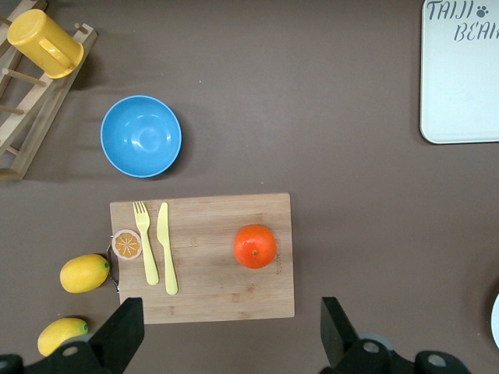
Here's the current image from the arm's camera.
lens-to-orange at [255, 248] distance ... 0.495 metres
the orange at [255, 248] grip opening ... 0.072 metres
